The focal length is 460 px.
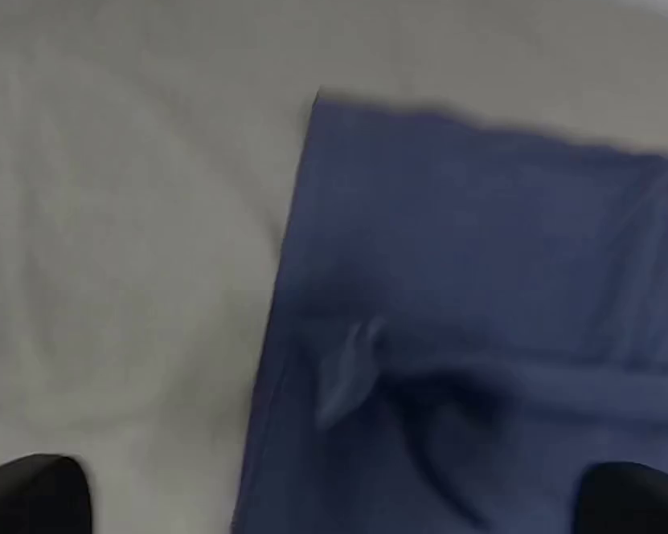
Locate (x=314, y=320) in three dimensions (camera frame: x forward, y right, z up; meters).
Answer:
(0.231, -0.010, -0.027)

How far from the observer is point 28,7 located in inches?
18.15

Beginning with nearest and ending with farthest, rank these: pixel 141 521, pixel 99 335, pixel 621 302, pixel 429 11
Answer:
pixel 141 521 < pixel 99 335 < pixel 621 302 < pixel 429 11

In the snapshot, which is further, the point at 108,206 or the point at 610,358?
the point at 108,206

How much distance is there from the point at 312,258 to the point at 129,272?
0.342ft

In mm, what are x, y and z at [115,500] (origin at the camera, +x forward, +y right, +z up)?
(174, -97, -106)

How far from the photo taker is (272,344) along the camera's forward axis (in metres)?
0.222

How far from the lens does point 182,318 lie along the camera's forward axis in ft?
0.750

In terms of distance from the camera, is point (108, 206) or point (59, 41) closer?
point (108, 206)

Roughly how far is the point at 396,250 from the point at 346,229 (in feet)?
0.105

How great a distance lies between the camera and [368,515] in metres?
0.179

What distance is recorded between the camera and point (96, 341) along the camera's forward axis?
0.712 feet

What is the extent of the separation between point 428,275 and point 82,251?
203 mm

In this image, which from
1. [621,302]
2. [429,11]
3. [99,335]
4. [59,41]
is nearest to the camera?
[99,335]

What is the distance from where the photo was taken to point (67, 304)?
22.7 cm

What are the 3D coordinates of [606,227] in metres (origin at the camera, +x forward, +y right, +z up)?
(0.286, 0.192, 0.026)

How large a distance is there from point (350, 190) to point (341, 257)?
5.2 centimetres

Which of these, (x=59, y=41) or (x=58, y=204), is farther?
(x=59, y=41)

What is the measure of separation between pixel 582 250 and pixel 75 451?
313 mm

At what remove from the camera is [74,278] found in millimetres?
237

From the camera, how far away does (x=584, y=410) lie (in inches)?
8.26

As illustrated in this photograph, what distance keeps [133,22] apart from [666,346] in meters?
0.562

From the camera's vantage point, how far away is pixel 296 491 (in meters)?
0.184
